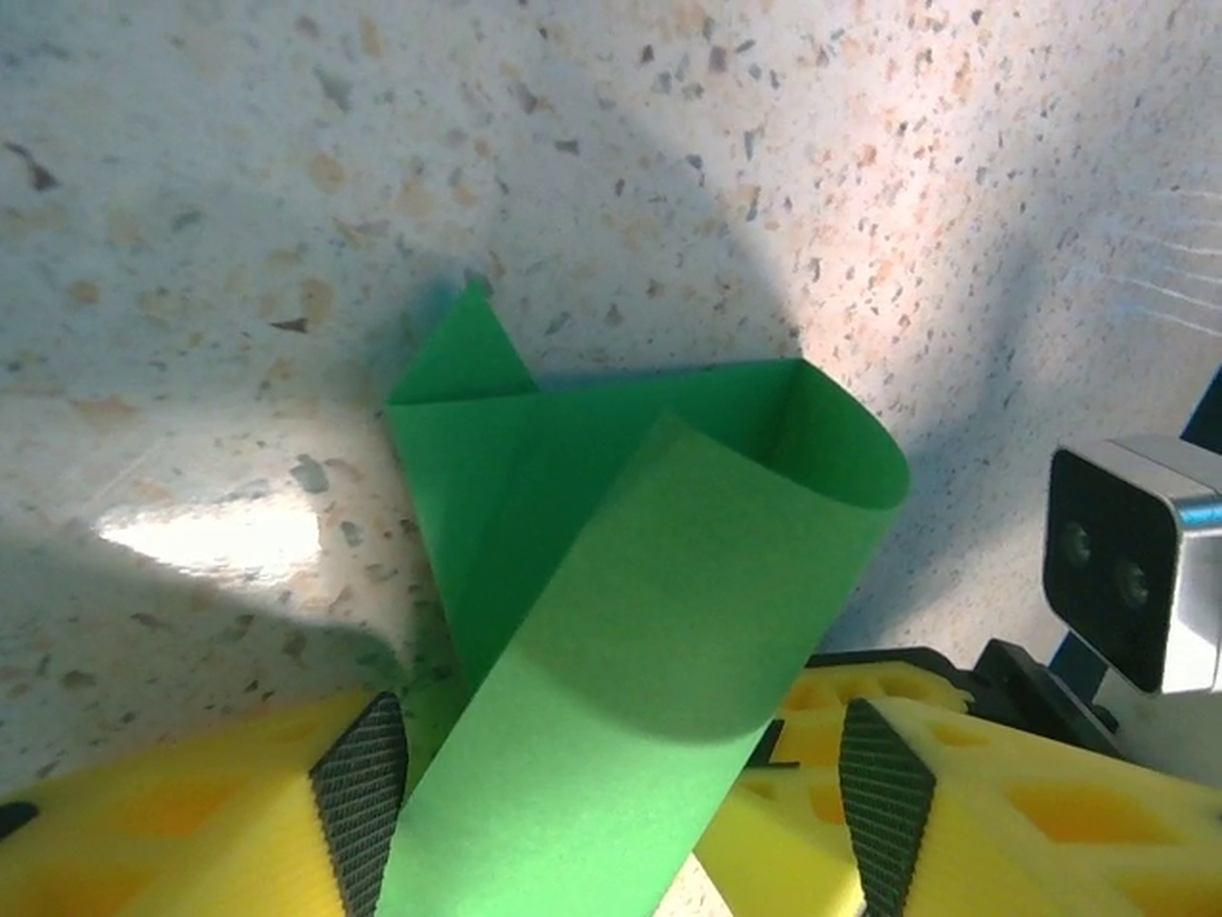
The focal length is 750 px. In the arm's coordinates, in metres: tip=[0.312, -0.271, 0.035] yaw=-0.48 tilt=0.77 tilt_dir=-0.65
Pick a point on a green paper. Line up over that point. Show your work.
Green paper: at (646, 543)
Where the gripper would land: (620, 730)
Gap right in the image ≈ 0.005 m
Gap up in the image ≈ 0.027 m
Image right, in the arm's axes = (cos(yaw), sin(yaw)) = (cos(-0.48), sin(-0.48)) = (0.887, -0.462)
Image up, in the arm's axes = (-sin(yaw), cos(yaw)) = (0.462, 0.887)
Move = gap right × image right + gap up × image up = 0.005 × (0.887, -0.462) + 0.027 × (0.462, 0.887) = (0.017, 0.022) m
New position = tip + move = (0.312, -0.271) + (0.017, 0.022) = (0.329, -0.249) m
Distance to move = √(0.017² + 0.022²) = 0.028 m
Lined up to begin with (within 0.02 m)? 0.028 ≥ 0.02, so no
